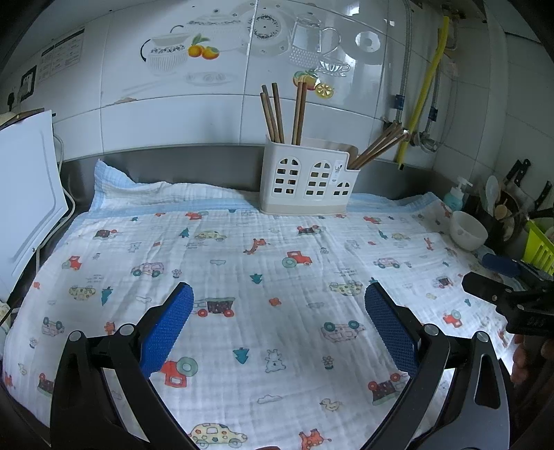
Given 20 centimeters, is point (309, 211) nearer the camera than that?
No
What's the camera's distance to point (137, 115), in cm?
About 33.3 centimeters.
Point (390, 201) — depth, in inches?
The depth is 22.1 inches.
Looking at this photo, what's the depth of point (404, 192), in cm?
Roughly 59.6 centimeters.
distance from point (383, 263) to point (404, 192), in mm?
About 386 millimeters.
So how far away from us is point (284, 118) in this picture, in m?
Somewhere near 0.425 meters.
